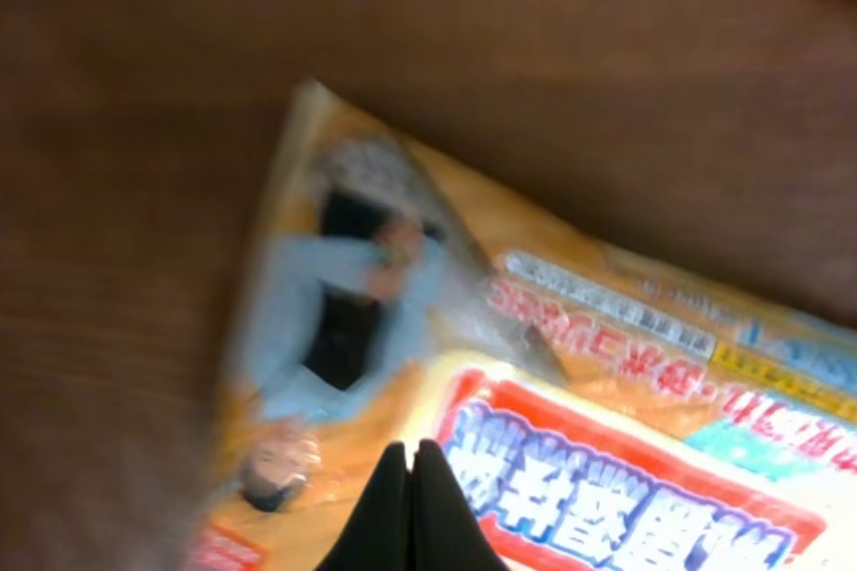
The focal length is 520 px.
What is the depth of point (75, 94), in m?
0.170
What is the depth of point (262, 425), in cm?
16.7
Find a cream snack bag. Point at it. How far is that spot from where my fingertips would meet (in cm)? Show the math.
Where the fingertips would meet: at (411, 468), depth ≈ 9.5 cm
Cream snack bag: at (675, 429), depth ≈ 13.6 cm
Forward = object depth − fingertip depth = 13.6 − 9.5 = 4.1 cm
Right of the fingertips ≈ 7.0 cm
Down from the fingertips ≈ 0.4 cm
Total distance = √(forward² + right² + down²) = √(4.1² + 7.0² + 0.4²) = 8.1 cm
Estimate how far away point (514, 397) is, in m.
0.145
